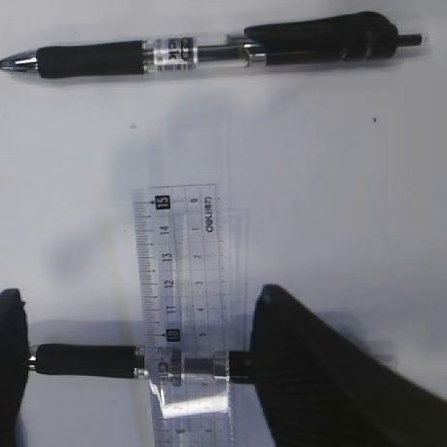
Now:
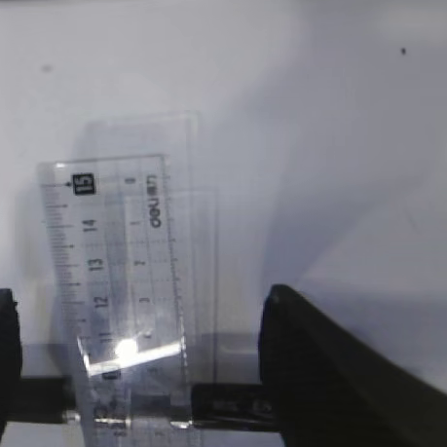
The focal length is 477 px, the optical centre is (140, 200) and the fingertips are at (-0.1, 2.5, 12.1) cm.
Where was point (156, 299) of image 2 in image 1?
[207, 282]
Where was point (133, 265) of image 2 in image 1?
[193, 258]
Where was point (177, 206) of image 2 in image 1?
[222, 220]
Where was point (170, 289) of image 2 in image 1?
[217, 275]
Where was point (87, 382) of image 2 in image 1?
[155, 343]
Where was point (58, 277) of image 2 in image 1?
[140, 265]
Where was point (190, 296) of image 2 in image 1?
[228, 285]
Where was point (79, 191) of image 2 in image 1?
[159, 207]
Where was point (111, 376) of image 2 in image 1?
[173, 339]
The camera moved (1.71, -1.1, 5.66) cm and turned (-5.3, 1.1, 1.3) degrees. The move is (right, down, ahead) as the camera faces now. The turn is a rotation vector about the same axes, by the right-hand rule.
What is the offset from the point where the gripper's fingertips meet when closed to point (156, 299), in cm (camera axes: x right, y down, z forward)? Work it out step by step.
Same point in image 1: (207, 282)
Lens distortion: small
Corrected for the turn = (207, 282) rotated by (5.3, -1.1, -1.3) degrees = (198, 236)
Disparity in y = 236 - 299 = -63 px
Pixels from centre = 236 - 200 = 36 px
Depth = (focal length * move down - pixels from centre * move ahead) / disparity = (477 * (-1.1) - 36 * 5.66) / (-63) = (-524.7 - 203.76) / (-63) = -728.46 / (-63) = 11.6 cm
Right of the camera = (x - centre x) * depth / focal length = (156 - 140) * 11.6 / 477 = 0.4 cm
Down from the camera = (y - centre y) * depth / focal length = (299 - 200) * 11.6 / 477 = 2.4 cm
Offset = (right, down, depth) - fingertips = (0.4, 2.4, 11.6) - (-0.1, 2.5, 12.1) = (0.5, -0.1, -0.5) cm
Would the fingertips close on that exact spot? yes
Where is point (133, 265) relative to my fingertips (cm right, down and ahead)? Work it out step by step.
Same point in image 1: (193, 258)
Lens distortion: small
Corrected for the turn = (193, 258) rotated by (5.3, -1.1, -1.3) degrees = (184, 212)
Disparity in y = 212 - 265 = -53 px
Pixels from centre = 212 - 200 = 12 px
Depth = (focal length * move down - pixels from centre * move ahead) / disparity = (477 * (-1.1) - 12 * 5.66) / (-53) = (-524.7 - 67.92) / (-53) = -592.62 / (-53) = 11.2 cm
Right of the camera = (x - centre x) * depth / focal length = (133 - 140) * 11.2 / 477 = -0.2 cm
Down from the camera = (y - centre y) * depth / focal length = (265 - 200) * 11.2 / 477 = 1.5 cm
Offset = (right, down, depth) - fingertips = (-0.2, 1.5, 11.2) - (-0.1, 2.5, 12.1) = (-0.1, -1.0, -0.9) cm
Would the fingertips close on that exact spot? maybe
